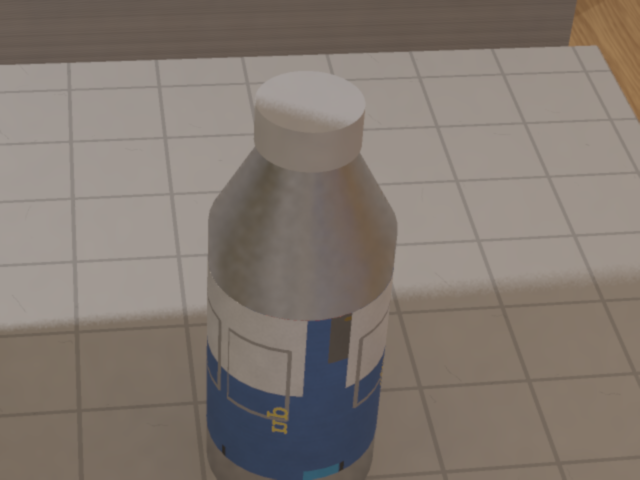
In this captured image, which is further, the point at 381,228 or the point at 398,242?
the point at 398,242

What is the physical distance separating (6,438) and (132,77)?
0.22 metres

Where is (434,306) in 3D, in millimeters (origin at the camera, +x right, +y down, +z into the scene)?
(42, 25, 547)

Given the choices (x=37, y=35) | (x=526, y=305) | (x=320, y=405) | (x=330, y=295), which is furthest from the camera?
(x=37, y=35)

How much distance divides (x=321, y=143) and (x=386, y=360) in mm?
149

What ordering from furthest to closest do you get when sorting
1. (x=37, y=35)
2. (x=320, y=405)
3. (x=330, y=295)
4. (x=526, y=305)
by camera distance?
(x=37, y=35), (x=526, y=305), (x=320, y=405), (x=330, y=295)

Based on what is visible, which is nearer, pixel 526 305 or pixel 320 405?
pixel 320 405

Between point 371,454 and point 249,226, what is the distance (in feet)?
0.35

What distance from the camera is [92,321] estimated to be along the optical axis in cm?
53.1

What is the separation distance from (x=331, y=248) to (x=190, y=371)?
125mm

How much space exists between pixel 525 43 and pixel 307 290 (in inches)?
15.58

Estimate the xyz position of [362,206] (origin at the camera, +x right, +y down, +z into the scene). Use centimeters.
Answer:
(1.2, -0.9, 41.0)

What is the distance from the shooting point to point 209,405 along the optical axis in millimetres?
463

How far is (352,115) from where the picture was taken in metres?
0.40

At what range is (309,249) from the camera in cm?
40.5

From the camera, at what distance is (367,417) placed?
1.500ft

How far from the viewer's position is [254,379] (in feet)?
1.42

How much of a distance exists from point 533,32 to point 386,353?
0.30 m

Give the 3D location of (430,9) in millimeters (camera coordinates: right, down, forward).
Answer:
(56, -116, 749)

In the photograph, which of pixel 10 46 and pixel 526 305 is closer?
pixel 526 305

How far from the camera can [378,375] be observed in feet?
1.49

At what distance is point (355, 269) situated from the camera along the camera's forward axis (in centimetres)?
41.0

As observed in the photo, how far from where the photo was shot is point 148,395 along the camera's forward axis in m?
0.50
